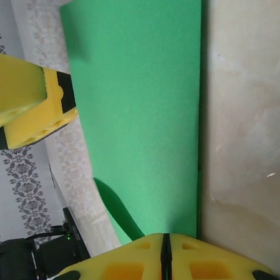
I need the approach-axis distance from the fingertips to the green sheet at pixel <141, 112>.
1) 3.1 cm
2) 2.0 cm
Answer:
2)
